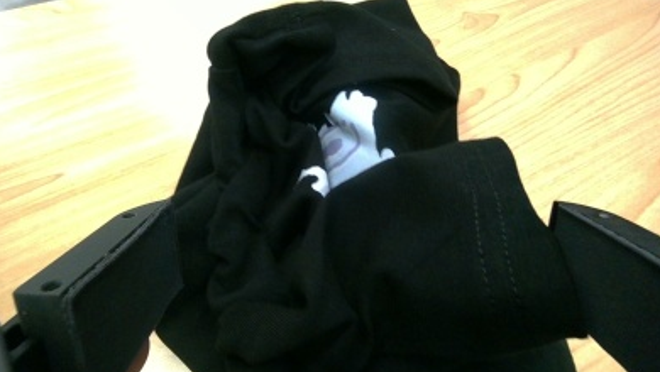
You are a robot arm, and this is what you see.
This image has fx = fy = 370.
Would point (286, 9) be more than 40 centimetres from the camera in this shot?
No.
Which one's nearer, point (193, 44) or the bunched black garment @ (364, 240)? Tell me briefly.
It's the bunched black garment @ (364, 240).
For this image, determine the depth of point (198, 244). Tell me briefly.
Around 14.1 centimetres.
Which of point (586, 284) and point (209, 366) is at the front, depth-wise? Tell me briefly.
Point (586, 284), I think.
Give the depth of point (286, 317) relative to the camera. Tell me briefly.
The camera is 10.8 centimetres from point (286, 317).
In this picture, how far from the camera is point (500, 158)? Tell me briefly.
11.7 centimetres or so.
